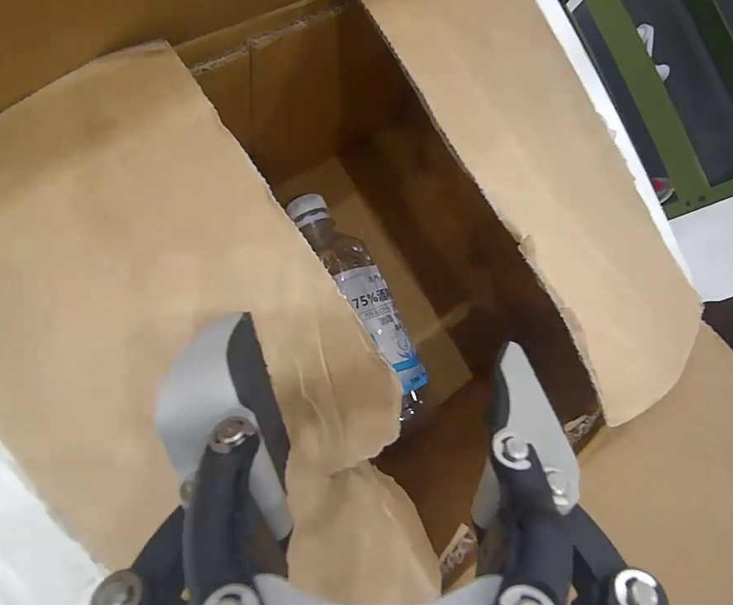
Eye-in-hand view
How far into the scene is the bottle at <364, 299>, counting from the camera? (Unit: millimeters) No need to be exact. Use a full sentence. The estimated depth of the bottle at <364, 299> from the camera is 270 mm.
what is distance between the bottle at <364, 299> and the spot at pixel <638, 406>
(Unit: millimeters) No need to be exact. Use a full sentence. A string stretched from the bottle at <364, 299> to the spot at pixel <638, 406> would measure 167 mm.
What is the distance between the camera and the spot at pixel <638, 406>? (Unit: millimeters) No need to be exact. Use a full sentence. The spot at pixel <638, 406> is at a depth of 167 mm.
How much greater is the camera distance to the spot at pixel <443, 475> than to the spot at pixel <277, 224>? (Unit: millimeters) No need to be exact. Use a full sentence. With the spot at pixel <277, 224> set to zero depth, the spot at pixel <443, 475> sits at 76 mm.
Report the depth value at the spot at pixel <540, 423>. (Unit: millimeters) No need to be exact. Use a full sentence. Along the camera's viewing axis, the spot at pixel <540, 423> is 95 mm out.
